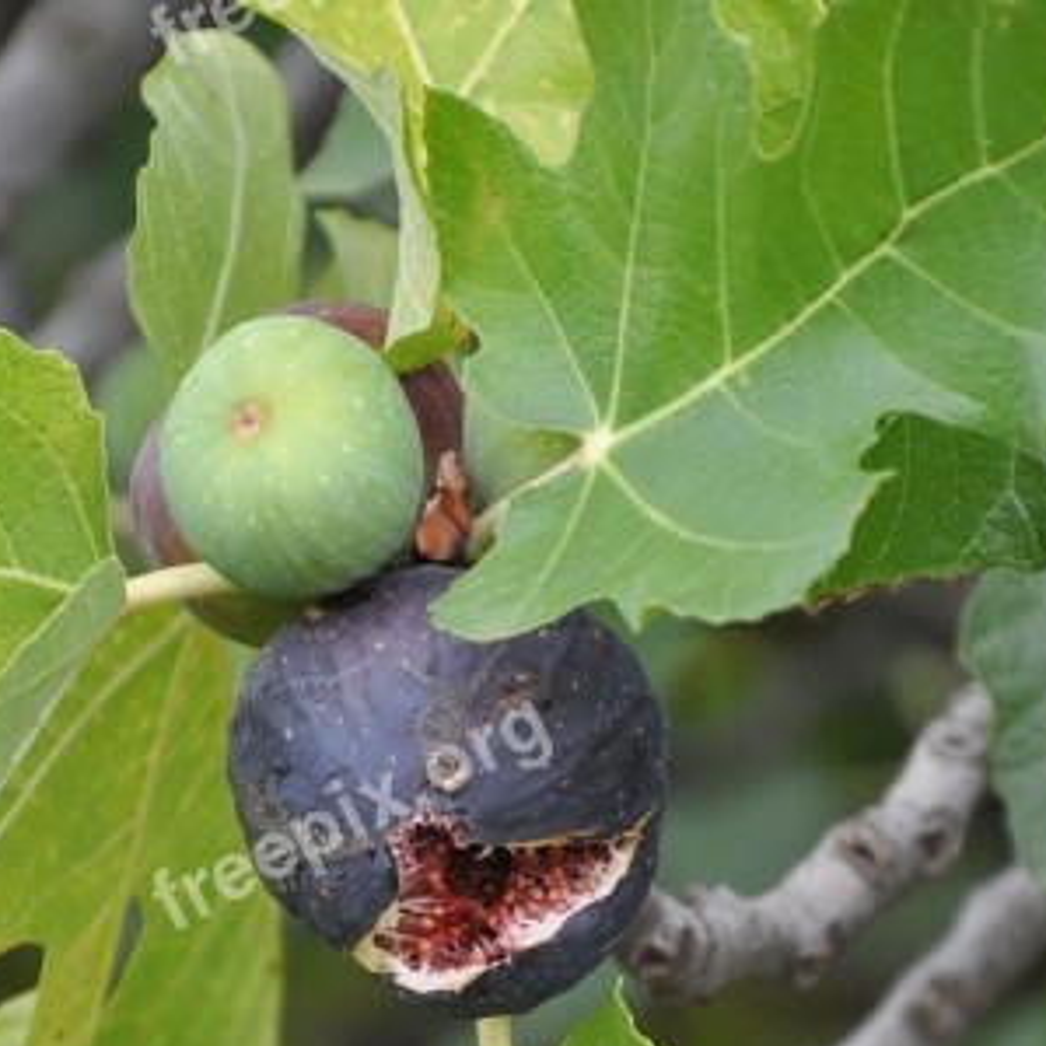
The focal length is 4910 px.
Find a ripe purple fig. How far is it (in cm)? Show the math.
Location: (453, 792)
Opposite edges: (253, 669), (638, 907)
Size in pixels = √((638 − 253)² + (907 − 669)²) = 453 px
Actual size ≈ 4.9 cm
Distance = focal length × actual size ÷ size in pixels = 4910 × 4.9 ÷ 453 = 53.1 cm
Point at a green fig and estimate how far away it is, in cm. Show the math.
Location: (292, 460)
Opposite edges: (260, 320), (323, 592)
Size in pixels = √((323 − 260)² + (592 − 320)²) = 279 px
Actual size ≈ 3.1 cm
Distance = focal length × actual size ÷ size in pixels = 4910 × 3.1 ÷ 279 = 54.6 cm
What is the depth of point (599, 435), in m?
0.53
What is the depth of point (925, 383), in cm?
51.1
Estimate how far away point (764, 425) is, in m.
0.52
